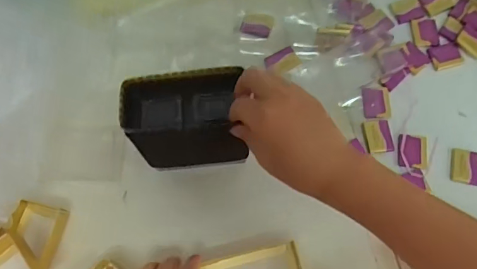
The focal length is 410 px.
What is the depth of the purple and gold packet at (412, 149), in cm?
49.0
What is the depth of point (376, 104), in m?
0.51
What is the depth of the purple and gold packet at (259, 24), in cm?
55.4
